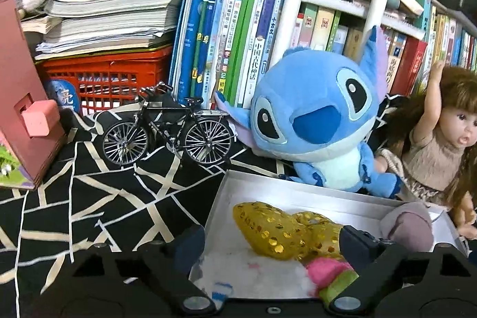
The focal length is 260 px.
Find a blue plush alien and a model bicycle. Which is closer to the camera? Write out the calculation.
Blue plush alien: pixel (310, 121), depth ≈ 23.8 cm
Model bicycle: pixel (168, 132), depth ≈ 31.2 cm
Compare the depths: 23.8 < 31.2
Closer to the camera: blue plush alien
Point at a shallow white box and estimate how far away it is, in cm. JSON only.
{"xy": [303, 190], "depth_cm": 28.3}
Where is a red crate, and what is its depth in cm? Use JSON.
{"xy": [103, 77], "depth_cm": 27.4}
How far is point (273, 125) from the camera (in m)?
0.255
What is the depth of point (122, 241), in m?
0.206
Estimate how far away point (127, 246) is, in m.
0.204
